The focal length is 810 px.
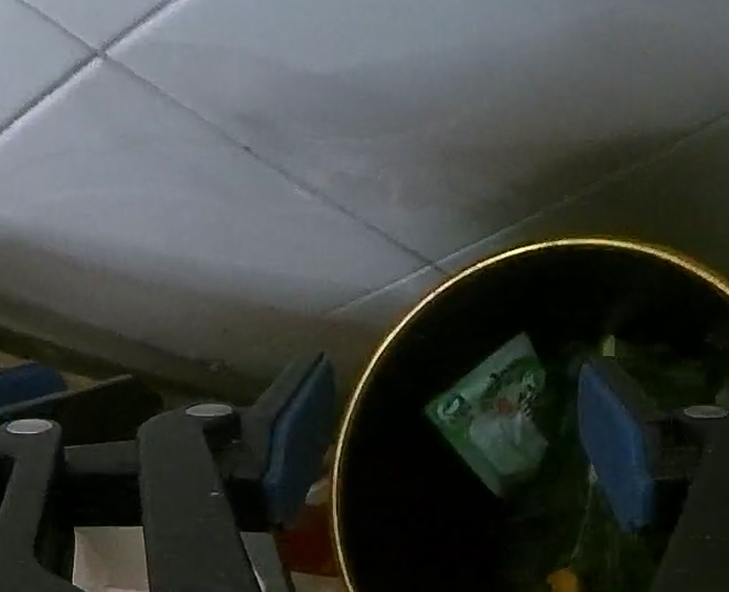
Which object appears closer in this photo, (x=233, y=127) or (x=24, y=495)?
(x=24, y=495)

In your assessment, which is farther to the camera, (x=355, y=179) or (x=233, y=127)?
(x=355, y=179)

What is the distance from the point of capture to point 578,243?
1.185 ft

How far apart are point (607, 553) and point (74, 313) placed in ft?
1.06

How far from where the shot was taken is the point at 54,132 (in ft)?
0.99

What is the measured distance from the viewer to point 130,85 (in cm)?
28.9

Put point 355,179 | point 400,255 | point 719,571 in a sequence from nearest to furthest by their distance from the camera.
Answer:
1. point 719,571
2. point 355,179
3. point 400,255

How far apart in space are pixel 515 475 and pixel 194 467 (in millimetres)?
417

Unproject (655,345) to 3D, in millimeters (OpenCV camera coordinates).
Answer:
(163, 31, 445)

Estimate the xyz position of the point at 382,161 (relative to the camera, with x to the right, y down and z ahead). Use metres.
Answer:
(0.008, -0.060, 0.364)

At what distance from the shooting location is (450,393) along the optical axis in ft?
1.48

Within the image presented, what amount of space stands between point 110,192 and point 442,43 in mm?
156

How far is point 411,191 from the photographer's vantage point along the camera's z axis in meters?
0.39

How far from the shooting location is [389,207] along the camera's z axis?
1.316ft

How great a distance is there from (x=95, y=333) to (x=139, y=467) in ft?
1.24

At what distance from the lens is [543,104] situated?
1.137 feet

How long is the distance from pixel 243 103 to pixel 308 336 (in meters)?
0.23

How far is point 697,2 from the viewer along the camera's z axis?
0.976ft

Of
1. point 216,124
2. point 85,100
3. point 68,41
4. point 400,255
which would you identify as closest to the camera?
point 68,41

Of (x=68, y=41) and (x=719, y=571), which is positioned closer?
(x=719, y=571)

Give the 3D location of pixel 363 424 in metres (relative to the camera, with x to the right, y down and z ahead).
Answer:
(-0.001, 0.065, 0.414)

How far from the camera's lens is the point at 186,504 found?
80mm

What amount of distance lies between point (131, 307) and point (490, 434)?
8.42 inches
